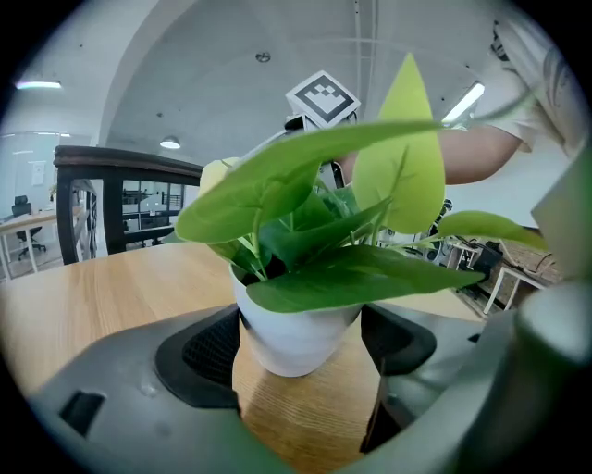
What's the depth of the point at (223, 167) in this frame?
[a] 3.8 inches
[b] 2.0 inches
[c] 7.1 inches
c
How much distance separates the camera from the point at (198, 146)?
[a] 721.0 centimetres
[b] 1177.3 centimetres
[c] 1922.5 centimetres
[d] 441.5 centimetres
d
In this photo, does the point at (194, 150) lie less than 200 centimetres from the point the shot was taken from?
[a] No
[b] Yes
a
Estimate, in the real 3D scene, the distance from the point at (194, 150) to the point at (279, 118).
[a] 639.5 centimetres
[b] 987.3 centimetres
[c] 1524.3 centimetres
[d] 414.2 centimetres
d
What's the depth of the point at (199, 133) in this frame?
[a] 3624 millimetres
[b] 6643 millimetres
a
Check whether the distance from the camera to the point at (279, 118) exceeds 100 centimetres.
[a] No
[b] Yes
b
